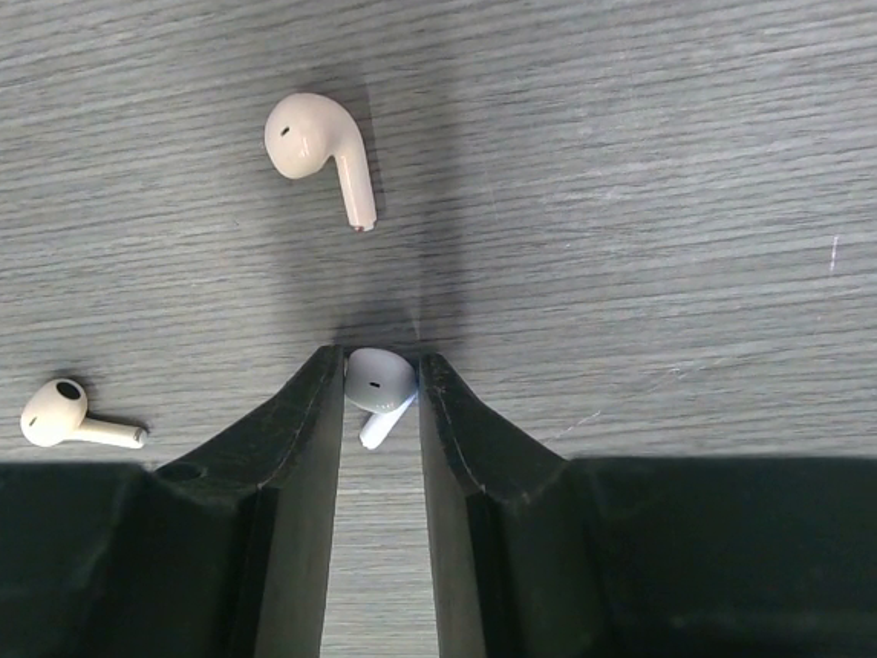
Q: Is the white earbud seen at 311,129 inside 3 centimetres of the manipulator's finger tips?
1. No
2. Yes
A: 1.
